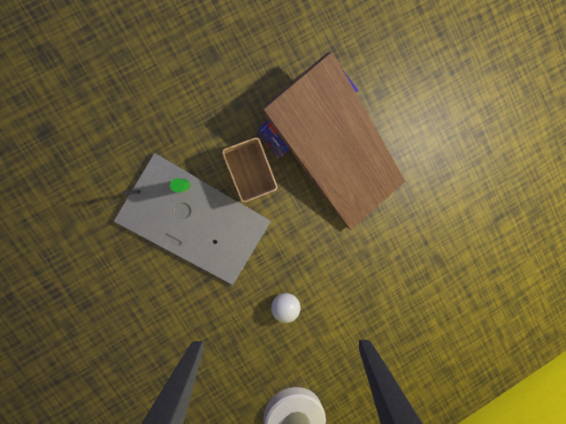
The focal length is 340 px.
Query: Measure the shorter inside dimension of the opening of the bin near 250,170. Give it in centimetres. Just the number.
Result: 4.5
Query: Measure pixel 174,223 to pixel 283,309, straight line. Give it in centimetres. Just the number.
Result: 18.4
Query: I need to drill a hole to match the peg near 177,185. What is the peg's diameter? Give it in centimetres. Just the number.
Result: 1.6
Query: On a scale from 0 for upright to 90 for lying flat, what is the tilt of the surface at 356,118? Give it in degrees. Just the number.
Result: 74
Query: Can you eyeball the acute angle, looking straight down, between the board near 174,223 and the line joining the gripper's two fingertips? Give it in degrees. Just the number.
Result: 31
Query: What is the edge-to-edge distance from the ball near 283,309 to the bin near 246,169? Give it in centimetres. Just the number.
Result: 13.9
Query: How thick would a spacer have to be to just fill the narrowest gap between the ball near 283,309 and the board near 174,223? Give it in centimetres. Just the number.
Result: 5.9
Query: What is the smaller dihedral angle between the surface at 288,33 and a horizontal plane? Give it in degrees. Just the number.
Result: 0
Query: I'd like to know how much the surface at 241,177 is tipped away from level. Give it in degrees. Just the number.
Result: 0
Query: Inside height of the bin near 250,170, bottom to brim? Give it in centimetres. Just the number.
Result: 4.8
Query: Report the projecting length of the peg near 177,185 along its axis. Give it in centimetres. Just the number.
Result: 5.3
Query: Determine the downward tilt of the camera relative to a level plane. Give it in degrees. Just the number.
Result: 80
